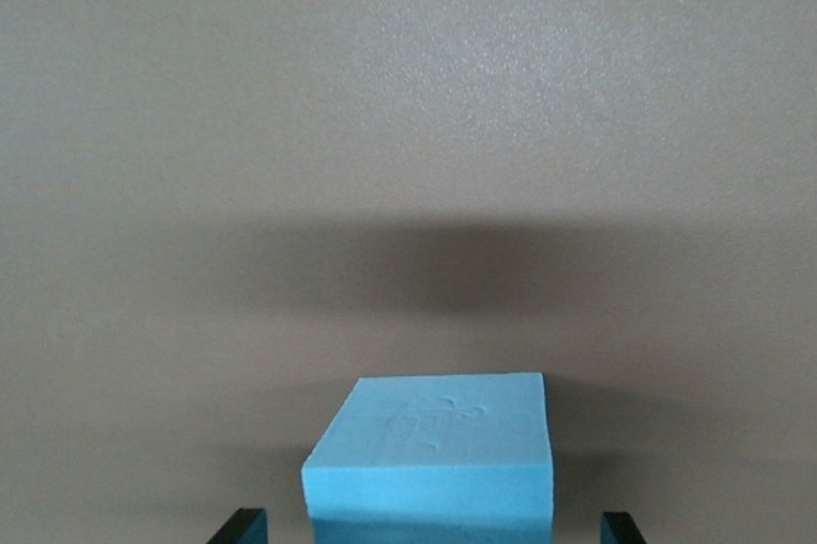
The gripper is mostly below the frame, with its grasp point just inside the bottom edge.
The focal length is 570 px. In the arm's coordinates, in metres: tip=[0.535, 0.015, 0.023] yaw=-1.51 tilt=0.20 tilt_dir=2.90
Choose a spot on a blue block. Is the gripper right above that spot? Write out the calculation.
Blue block: pixel (434, 514)
Where the gripper would land: (435, 521)
Offset right in the image: about 0.003 m
Offset up in the image: about 0.023 m
Image right, in the arm's axes = (cos(yaw), sin(yaw)) = (cos(-1.51), sin(-1.51)) = (0.061, -0.998)
Image up, in the arm's axes = (-sin(yaw), cos(yaw)) = (0.998, 0.061)
Move = offset right * image right + offset up * image up = 0.003 * (0.061, -0.998) + 0.023 * (0.998, 0.061) = (0.023, -0.002) m
New position = tip + move = (0.535, 0.015) + (0.023, -0.002) = (0.558, 0.013) m
Length of the move = sqrt(0.023^2 + (-0.002)^2) = 0.023 m
Lined up (within 0.02 m)? 0.023 >= 0.02, so no
